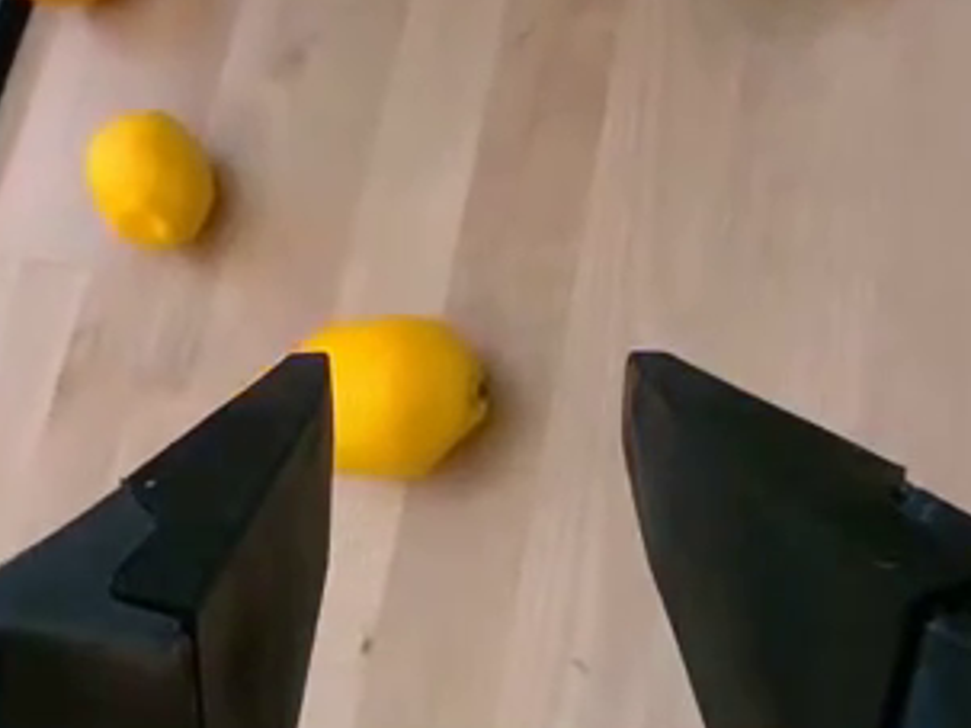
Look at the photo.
Do you know how wide the lemon seen at (142, 161) is?
=> A grasp on the lemon seen at (142, 161) requires a jaw opening of about 51 mm.
